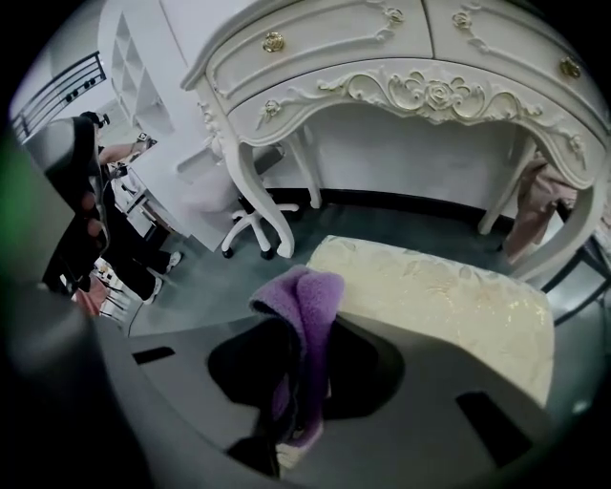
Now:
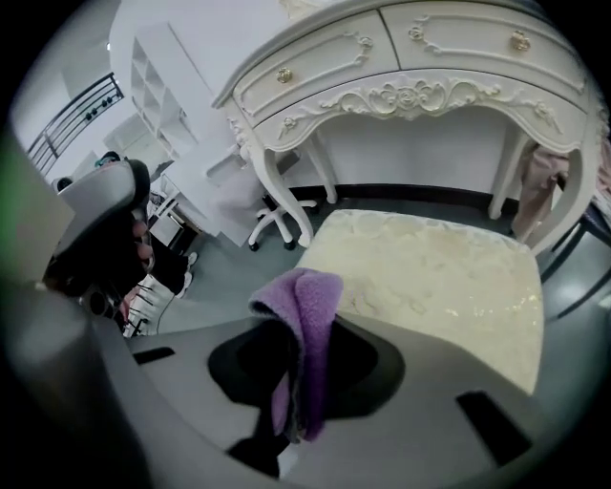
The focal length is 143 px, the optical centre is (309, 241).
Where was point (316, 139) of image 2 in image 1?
[303, 135]
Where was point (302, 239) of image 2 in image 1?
[281, 248]
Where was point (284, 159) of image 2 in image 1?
[264, 157]
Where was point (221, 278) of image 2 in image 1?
[192, 286]
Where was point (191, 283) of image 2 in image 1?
[161, 289]
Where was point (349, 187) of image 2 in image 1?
[336, 192]
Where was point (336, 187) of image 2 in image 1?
[321, 191]
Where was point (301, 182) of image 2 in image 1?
[281, 183]
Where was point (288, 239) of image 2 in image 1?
[266, 247]
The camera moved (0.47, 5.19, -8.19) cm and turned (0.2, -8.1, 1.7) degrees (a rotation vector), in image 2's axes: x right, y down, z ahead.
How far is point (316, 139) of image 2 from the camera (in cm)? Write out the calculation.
Match in image 1: (303, 135)
Lens distortion: too large to triangulate
Depth ≈ 66.0 cm
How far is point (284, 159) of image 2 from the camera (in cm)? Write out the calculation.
Match in image 1: (264, 157)
Lens distortion: too large to triangulate
Depth ≈ 67.6 cm
